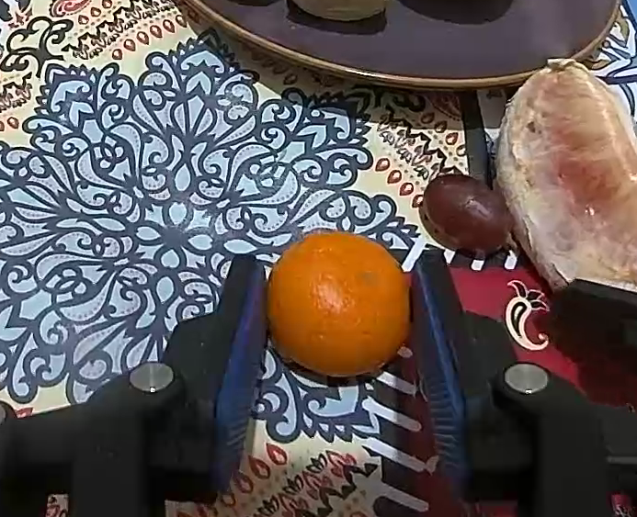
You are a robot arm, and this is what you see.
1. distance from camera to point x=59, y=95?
15.7 centimeters
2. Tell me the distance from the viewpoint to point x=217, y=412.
8.1 centimeters
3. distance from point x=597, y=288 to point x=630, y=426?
5.7 centimeters
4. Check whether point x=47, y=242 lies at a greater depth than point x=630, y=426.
yep
